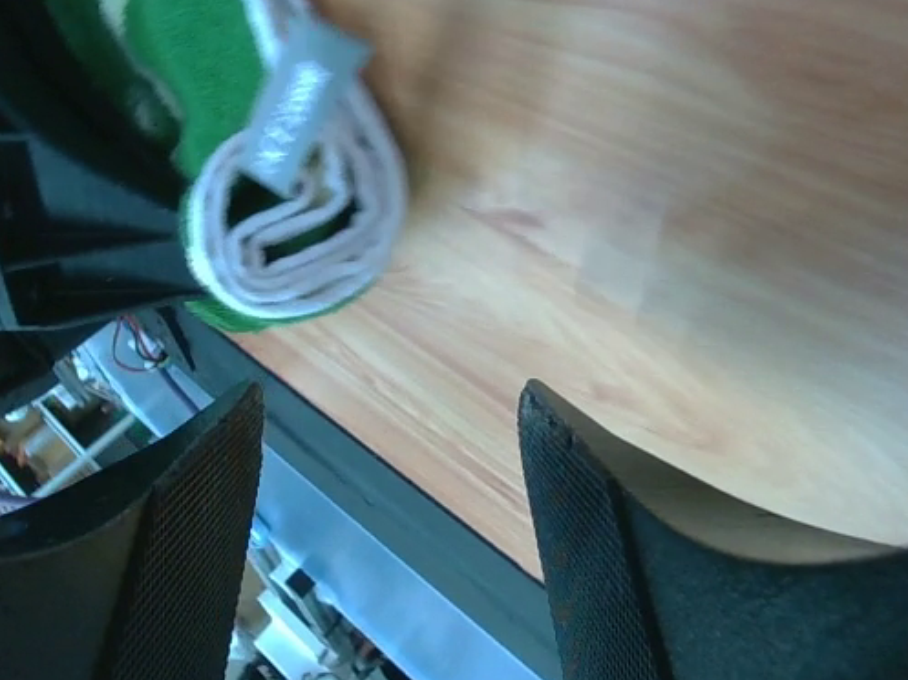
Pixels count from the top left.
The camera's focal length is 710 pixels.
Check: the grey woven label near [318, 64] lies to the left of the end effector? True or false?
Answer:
True
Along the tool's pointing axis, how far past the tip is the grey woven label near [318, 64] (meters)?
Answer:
Approx. 0.030 m
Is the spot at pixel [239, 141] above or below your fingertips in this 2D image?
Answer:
Above
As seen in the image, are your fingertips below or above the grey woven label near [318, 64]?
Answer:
Below
